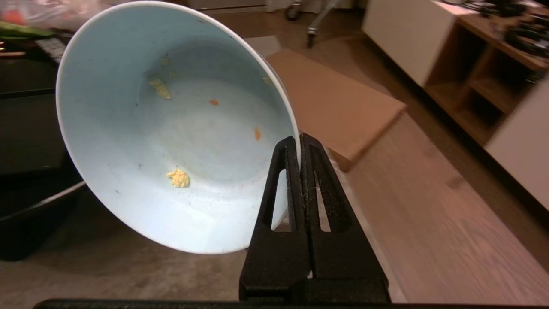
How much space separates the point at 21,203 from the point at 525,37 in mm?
1326

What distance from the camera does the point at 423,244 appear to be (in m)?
0.855

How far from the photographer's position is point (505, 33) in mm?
874

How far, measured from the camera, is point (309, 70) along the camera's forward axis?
4.397ft

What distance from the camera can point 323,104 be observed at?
1168 mm

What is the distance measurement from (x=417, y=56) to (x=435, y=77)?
0.402 feet

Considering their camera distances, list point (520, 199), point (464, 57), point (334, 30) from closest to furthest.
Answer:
point (520, 199) → point (464, 57) → point (334, 30)

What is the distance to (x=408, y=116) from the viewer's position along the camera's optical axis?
1.259 m

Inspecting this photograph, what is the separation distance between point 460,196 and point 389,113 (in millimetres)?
410

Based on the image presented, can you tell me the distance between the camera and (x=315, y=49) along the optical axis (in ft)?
5.369

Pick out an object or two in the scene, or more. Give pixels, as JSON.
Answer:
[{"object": "dish", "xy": [172, 128]}]

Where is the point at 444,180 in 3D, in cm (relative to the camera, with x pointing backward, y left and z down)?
(-102.5, -64.4, 9.2)

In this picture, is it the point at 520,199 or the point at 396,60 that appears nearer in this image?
the point at 520,199

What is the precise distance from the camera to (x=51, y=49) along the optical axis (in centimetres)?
69.3

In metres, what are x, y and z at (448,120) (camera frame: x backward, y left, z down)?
(-1.253, -0.806, -0.164)

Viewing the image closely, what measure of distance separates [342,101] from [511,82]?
58.8 cm

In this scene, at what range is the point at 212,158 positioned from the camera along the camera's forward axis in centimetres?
20.1

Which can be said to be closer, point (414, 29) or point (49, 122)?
point (49, 122)
